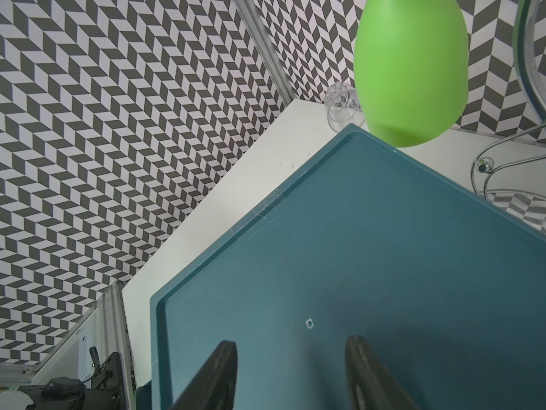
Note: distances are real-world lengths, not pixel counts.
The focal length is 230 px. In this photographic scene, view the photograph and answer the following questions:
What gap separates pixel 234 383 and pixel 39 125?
0.669 metres

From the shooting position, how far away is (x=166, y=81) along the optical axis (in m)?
0.593

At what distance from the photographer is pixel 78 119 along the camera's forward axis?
0.522 meters

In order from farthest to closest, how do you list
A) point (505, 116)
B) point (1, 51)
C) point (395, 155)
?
point (1, 51) > point (505, 116) > point (395, 155)

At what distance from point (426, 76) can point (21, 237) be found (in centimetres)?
81.9

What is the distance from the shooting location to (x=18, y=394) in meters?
0.311

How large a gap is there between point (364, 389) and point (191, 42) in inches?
28.54

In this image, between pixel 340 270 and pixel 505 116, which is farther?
pixel 505 116

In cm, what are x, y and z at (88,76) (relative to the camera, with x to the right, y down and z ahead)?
(-40.7, -26.3, 50.6)

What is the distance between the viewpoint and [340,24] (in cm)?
47.1

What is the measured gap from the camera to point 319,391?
0.315ft

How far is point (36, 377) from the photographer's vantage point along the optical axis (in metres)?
0.636

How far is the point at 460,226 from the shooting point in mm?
117

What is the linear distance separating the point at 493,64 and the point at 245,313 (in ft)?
1.447

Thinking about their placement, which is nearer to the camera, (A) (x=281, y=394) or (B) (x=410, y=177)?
(A) (x=281, y=394)

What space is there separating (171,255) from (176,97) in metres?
0.403

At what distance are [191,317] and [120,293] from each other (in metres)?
0.682

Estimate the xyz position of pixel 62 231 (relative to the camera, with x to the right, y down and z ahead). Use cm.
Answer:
(-54.5, 6.4, 58.0)

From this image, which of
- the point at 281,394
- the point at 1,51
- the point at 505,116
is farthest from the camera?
the point at 1,51

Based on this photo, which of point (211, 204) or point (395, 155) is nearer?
point (395, 155)

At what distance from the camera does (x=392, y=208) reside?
5.37 inches

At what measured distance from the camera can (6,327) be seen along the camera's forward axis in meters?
0.587

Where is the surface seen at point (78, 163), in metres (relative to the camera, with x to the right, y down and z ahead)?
(-0.472, -0.092, 0.550)
